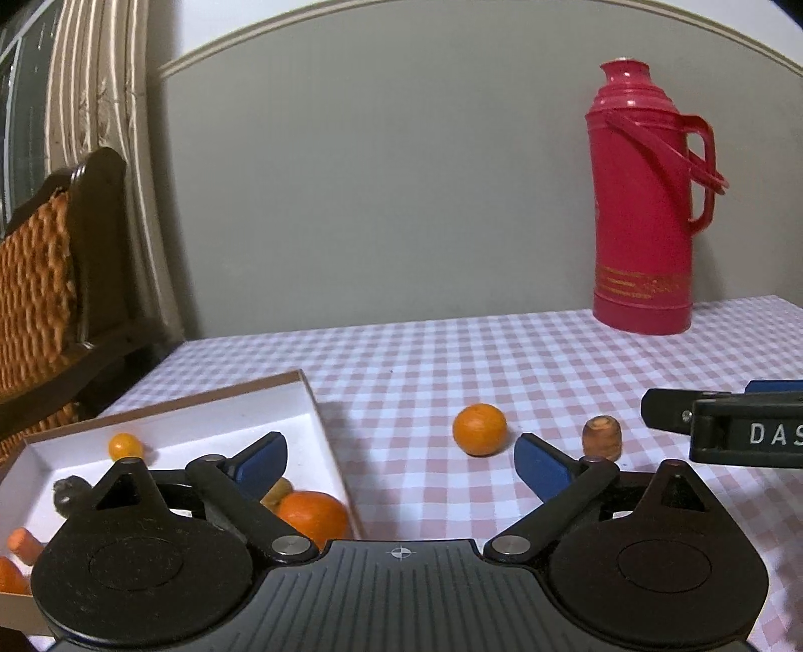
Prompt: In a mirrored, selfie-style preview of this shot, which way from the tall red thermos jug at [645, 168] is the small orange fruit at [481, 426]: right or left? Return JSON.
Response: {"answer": "right"}

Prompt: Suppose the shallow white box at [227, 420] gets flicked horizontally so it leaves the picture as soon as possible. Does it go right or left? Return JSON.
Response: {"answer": "left"}

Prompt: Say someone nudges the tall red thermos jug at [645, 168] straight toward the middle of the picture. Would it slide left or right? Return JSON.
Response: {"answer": "left"}

